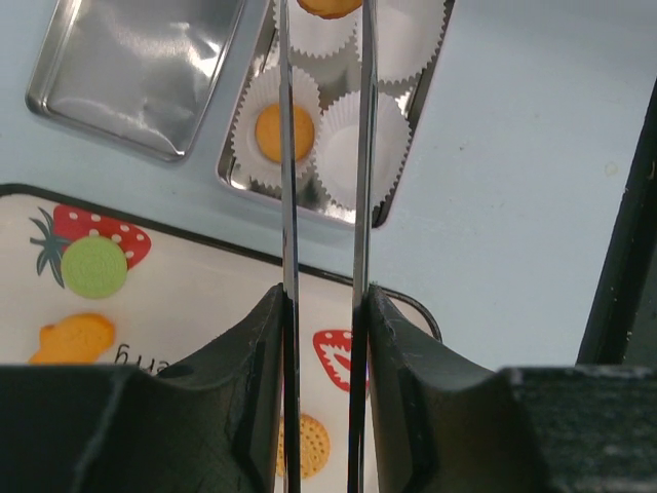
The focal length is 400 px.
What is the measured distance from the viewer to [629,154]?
31.3 cm

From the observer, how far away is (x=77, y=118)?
0.287 metres

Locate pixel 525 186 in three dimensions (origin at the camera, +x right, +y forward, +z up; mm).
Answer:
(149, 309, 49)

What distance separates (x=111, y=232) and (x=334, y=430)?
220 mm

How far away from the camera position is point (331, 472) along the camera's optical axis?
0.995 feet

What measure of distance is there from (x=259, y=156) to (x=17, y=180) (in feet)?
0.581

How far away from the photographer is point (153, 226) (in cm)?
27.8

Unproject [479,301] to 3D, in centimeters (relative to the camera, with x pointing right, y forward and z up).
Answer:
(11.4, 30.9, -4.0)

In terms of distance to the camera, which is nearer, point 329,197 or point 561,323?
point 329,197

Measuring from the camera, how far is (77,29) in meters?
0.285

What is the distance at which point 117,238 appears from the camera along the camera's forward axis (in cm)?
28.8

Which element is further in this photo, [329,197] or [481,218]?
[481,218]

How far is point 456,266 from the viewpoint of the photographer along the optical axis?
0.307m

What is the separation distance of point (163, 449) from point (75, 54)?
33.4 centimetres

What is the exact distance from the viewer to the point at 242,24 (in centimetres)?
29.3

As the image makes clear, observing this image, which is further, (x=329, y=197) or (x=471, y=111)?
(x=471, y=111)

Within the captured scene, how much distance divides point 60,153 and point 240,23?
16.2 centimetres
